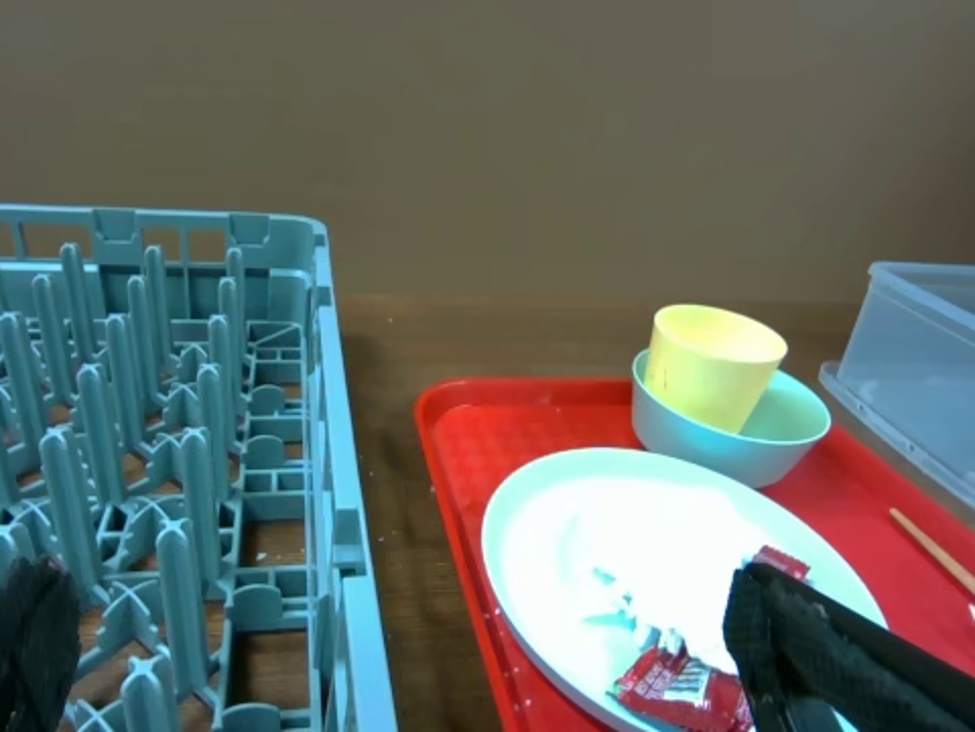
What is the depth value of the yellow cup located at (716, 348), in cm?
Approx. 40.7 cm
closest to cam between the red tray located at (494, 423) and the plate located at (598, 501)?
The plate
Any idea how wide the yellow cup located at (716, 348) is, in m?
Approx. 0.067 m
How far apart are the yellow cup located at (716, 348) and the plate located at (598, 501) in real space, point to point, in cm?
Approx. 12.4 cm
